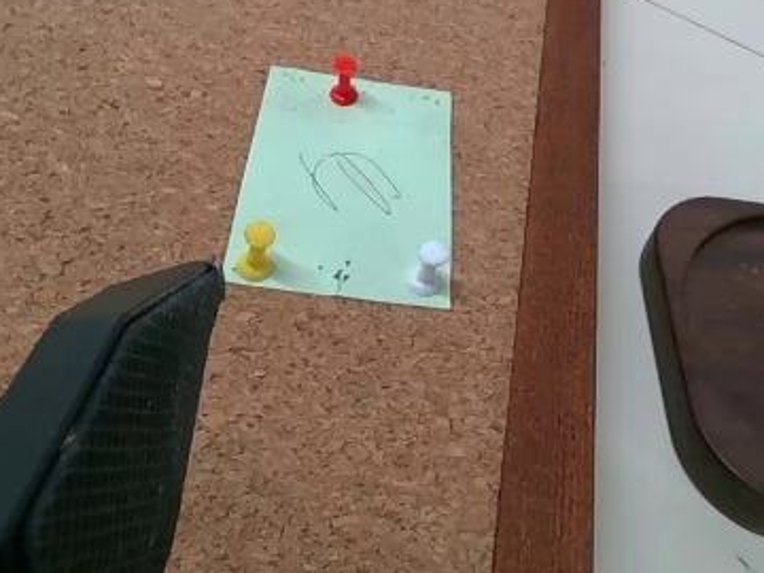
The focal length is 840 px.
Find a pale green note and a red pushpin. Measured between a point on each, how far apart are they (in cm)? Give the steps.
Pale green note: at (351, 183), depth ≈ 20.0 cm
Red pushpin: at (344, 94), depth ≈ 22.0 cm
Difference across the image ≈ 2.4 cm
Depth difference = 22.0 − 20.0 = 2.0 cm
Total distance = √(difference across the image² + depth difference²) = √(2.4² + 2.0²) = 3.1 cm
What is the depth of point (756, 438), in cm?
17.6
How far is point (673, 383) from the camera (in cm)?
18.7
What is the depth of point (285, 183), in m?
0.196
